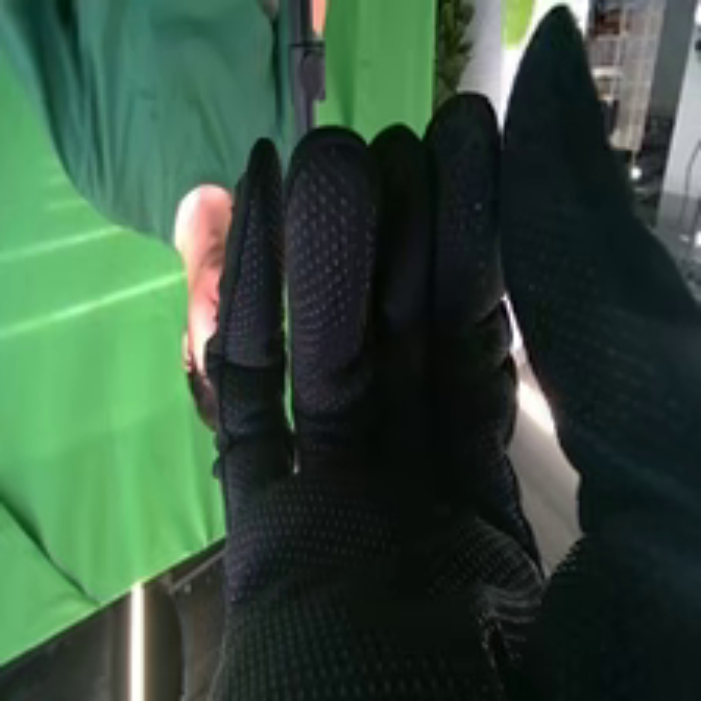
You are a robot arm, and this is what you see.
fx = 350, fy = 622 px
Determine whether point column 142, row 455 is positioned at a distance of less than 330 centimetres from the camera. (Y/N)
Y

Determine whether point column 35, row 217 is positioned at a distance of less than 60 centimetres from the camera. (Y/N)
N

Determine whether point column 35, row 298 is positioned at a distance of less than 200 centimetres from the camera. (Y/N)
Y

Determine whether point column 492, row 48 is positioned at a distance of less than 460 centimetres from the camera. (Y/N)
Y

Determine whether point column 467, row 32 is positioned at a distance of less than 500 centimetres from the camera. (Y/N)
Y

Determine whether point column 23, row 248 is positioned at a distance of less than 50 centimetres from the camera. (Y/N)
N

